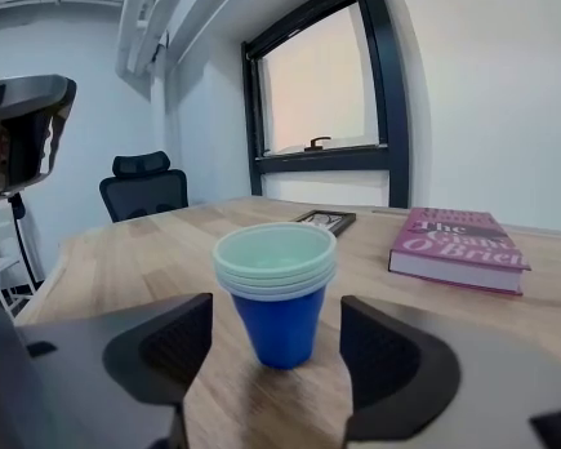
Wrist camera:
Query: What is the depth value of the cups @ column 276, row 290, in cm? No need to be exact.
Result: The z-distance from the camera to the cups @ column 276, row 290 is 9 cm.
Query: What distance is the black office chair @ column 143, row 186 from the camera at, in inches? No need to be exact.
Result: The camera is separated from the black office chair @ column 143, row 186 by 37 in.
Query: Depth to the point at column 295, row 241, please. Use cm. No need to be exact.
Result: The point at column 295, row 241 has a depth from the camera of 14 cm.
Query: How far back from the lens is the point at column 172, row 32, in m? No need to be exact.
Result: The z-distance from the camera to the point at column 172, row 32 is 0.98 m.
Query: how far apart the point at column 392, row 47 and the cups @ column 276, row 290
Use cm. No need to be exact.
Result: The straight-line distance between the point at column 392, row 47 and the cups @ column 276, row 290 is 91 cm.
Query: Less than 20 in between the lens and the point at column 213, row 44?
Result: no
